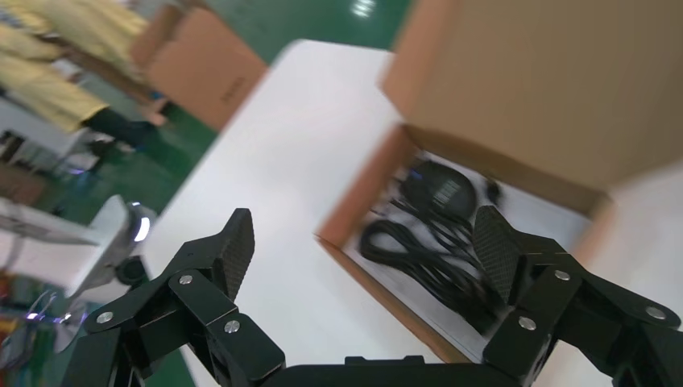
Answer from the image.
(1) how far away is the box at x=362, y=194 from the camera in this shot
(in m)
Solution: 0.43 m
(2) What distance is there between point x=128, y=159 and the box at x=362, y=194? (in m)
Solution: 3.39 m
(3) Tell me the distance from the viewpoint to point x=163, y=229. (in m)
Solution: 0.76 m
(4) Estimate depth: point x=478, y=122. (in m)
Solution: 0.32 m
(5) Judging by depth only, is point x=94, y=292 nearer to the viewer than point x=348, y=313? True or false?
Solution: False
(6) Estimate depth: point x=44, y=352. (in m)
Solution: 2.60 m
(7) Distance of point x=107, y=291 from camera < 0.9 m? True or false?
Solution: False
